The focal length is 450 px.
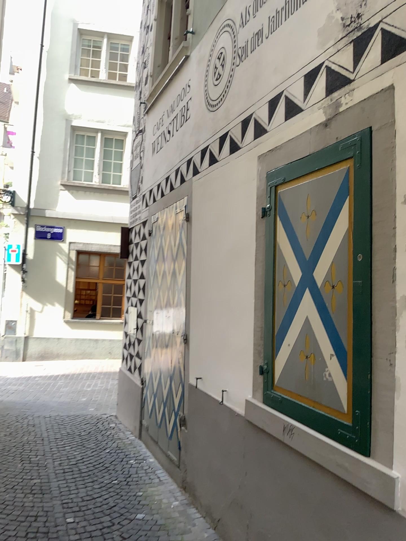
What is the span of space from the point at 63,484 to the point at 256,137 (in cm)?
344

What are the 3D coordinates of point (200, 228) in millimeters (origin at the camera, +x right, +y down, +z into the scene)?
(-12, -334, 4133)

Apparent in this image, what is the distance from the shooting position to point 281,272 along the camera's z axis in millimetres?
2834

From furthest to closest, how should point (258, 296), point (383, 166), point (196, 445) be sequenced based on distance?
point (196, 445) > point (258, 296) > point (383, 166)

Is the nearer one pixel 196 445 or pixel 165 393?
pixel 196 445

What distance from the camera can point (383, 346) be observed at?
1999 millimetres

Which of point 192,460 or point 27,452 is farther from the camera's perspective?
point 27,452

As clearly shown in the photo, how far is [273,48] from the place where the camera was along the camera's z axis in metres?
2.97

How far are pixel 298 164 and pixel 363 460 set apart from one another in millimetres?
1628

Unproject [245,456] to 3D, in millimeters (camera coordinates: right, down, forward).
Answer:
(298, 1325, 3107)

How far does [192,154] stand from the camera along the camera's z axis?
174 inches

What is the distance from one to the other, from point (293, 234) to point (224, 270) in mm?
1038

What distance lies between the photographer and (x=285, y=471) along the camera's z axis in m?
2.63

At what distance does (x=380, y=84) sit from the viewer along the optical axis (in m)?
2.03

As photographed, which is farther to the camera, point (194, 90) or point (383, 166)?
point (194, 90)

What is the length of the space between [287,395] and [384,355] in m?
0.86

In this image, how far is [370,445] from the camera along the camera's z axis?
204cm

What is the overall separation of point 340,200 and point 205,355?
6.84 ft

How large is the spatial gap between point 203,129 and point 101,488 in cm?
339

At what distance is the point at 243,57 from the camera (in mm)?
3436

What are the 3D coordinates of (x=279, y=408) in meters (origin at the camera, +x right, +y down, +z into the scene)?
(0.47, 0.88, 2.76)

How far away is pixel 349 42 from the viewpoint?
2.26 meters

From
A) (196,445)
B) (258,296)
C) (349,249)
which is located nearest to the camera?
(349,249)
